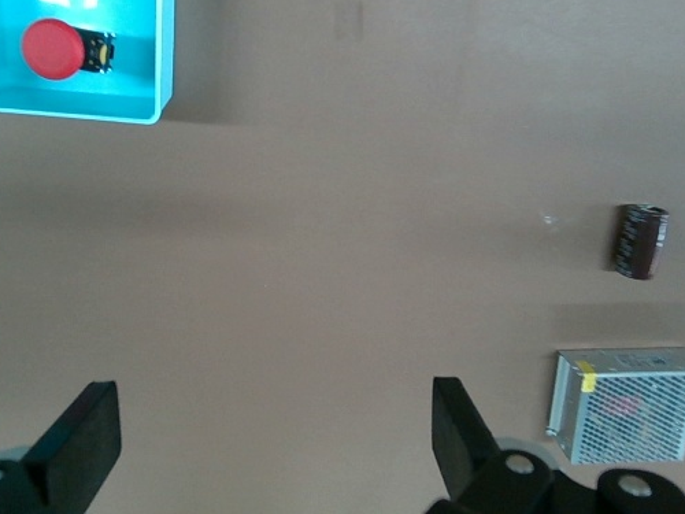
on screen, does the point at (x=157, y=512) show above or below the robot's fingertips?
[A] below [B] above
[A] below
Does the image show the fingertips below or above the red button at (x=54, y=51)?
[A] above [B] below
[B] below
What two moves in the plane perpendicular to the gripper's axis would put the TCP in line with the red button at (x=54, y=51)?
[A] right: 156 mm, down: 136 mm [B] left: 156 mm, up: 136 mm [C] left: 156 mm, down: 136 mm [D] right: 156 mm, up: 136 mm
[B] left: 156 mm, up: 136 mm
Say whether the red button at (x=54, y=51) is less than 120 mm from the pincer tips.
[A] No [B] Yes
[A] No
